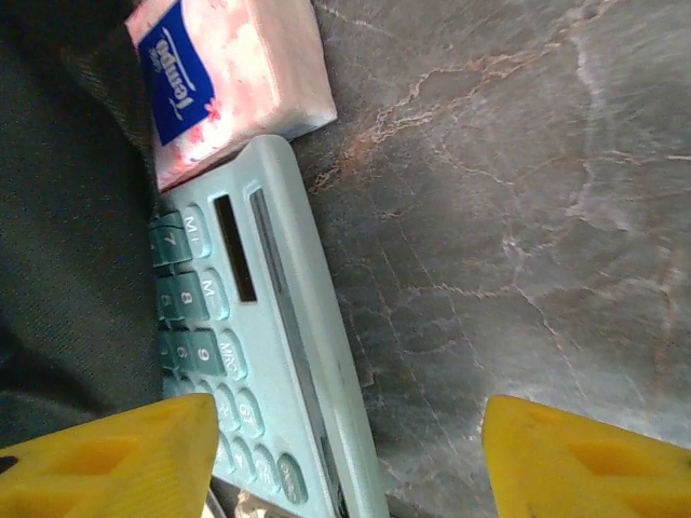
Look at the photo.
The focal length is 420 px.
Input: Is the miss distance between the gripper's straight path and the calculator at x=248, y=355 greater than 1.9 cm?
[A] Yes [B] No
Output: [A] Yes
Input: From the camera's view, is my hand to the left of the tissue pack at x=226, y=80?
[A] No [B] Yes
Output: [A] No
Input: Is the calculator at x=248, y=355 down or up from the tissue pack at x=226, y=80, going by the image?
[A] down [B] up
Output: [A] down
